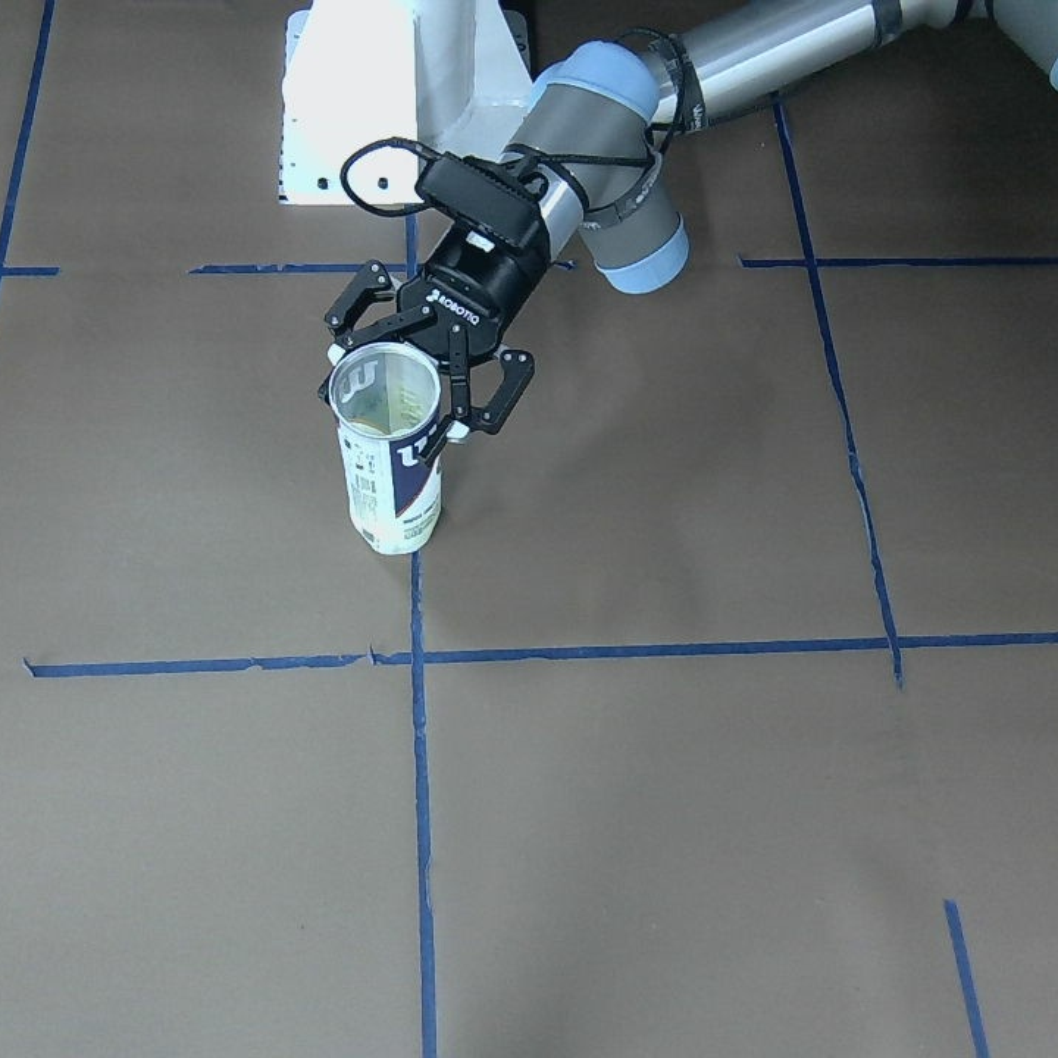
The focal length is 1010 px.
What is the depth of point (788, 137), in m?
1.084
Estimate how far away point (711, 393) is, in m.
0.957
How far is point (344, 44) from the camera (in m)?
0.994
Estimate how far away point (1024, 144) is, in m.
1.102
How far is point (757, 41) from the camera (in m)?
0.839
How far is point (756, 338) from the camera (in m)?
0.979
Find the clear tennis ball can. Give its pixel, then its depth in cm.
(385, 396), 76.4 cm
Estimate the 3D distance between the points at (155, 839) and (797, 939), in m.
0.488
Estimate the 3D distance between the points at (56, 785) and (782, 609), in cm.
60.2
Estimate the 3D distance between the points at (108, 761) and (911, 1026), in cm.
62.7
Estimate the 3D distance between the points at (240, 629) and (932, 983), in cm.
59.6
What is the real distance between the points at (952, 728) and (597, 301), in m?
0.498
